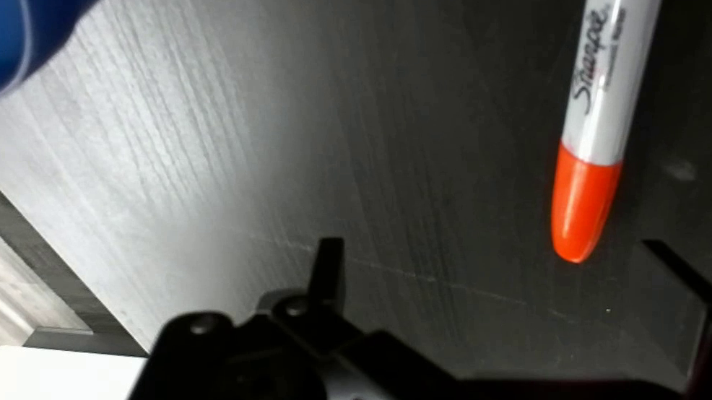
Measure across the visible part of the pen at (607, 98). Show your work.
Real size ≈ 2.0 cm
Edges: (569, 89), (636, 105)
Apparent size = √((636 - 569)² + (105 - 89)²) = 69 px
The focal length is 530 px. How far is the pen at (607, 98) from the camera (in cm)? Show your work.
Distance from the camera = focal length × real size / apparent size = 530 × 2.0 / 69 = 15.4 cm
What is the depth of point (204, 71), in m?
0.202
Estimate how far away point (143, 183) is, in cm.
25.7
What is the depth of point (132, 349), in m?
2.404
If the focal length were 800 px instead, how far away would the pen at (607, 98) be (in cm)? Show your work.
Distance from the camera = focal length × real size / apparent size = 800 × 2.0 / 69 = 23.2 cm
